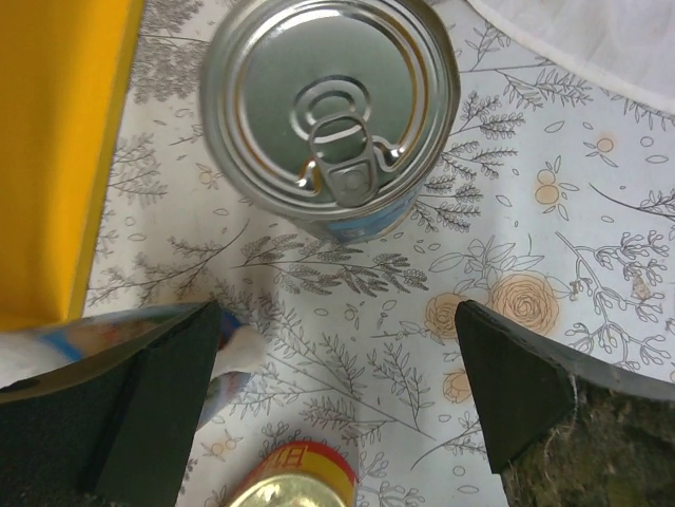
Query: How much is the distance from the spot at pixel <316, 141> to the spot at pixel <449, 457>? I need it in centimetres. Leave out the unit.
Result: 19.0
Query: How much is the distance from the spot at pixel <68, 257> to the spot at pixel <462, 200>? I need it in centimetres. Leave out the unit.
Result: 23.4
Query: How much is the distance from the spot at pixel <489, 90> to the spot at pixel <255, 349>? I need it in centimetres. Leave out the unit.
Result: 19.9
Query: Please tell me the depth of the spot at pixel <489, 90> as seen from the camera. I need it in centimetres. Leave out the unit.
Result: 23.6
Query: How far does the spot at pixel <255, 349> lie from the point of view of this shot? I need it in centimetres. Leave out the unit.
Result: 23.2
